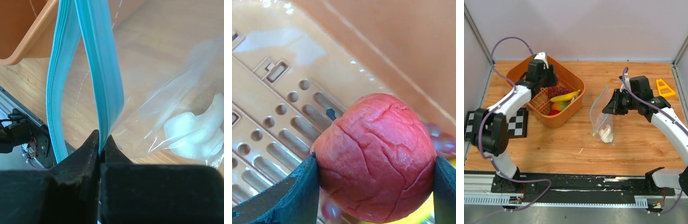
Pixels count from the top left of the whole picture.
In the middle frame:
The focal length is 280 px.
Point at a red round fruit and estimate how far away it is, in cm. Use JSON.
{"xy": [374, 157], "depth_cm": 11.9}
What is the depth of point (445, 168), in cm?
12.3
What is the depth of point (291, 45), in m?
0.264
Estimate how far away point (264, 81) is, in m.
0.254
